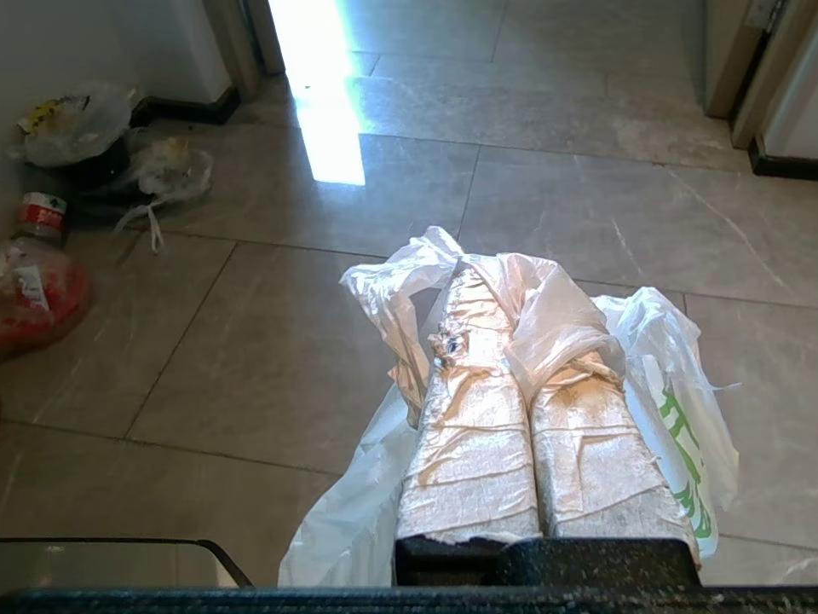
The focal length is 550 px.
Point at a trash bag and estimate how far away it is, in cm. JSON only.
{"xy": [12, 288], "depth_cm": 83.3}
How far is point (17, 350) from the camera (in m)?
0.894
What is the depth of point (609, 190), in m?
1.145
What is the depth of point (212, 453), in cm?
78.9
